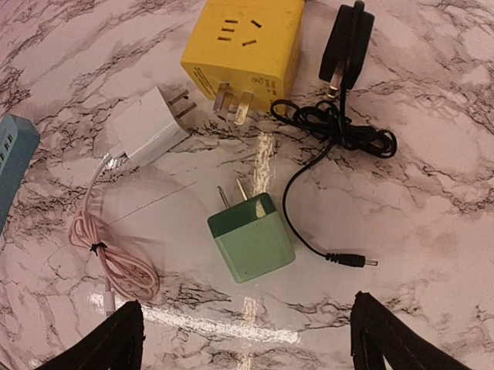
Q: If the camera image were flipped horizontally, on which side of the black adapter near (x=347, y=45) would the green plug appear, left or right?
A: Right.
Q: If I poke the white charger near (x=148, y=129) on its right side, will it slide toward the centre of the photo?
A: No.
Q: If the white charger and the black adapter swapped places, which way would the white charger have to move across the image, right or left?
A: Right.
